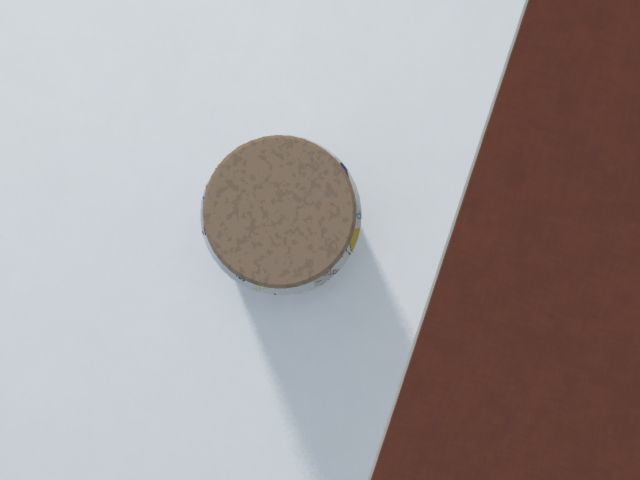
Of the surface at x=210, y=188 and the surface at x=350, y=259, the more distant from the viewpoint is the surface at x=350, y=259.
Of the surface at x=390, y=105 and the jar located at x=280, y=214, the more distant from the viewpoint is the surface at x=390, y=105.
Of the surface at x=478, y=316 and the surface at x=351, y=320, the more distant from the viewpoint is the surface at x=478, y=316.
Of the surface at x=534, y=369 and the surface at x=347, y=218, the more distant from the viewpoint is the surface at x=534, y=369.
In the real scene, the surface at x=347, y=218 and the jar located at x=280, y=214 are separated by 3 cm, point to point.
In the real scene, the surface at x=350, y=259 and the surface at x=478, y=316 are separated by 88 cm, point to point.
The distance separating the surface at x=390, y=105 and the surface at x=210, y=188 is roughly 17 cm.
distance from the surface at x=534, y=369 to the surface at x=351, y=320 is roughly 91 cm
